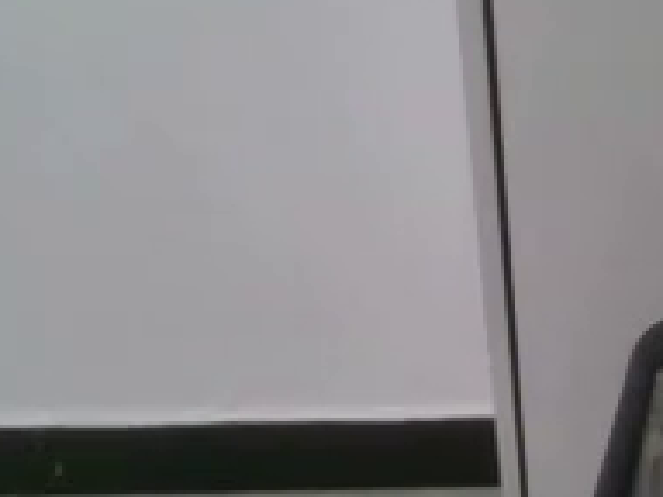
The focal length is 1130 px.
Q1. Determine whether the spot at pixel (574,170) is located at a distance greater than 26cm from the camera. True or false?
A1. True.

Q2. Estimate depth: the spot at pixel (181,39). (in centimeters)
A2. 84.8cm.

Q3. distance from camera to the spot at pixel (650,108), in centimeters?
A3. 48.1cm.

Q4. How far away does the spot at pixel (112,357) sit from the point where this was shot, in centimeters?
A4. 100.9cm.

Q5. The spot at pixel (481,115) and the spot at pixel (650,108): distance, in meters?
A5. 0.073m.

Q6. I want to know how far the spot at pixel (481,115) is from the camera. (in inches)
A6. 19.0in.

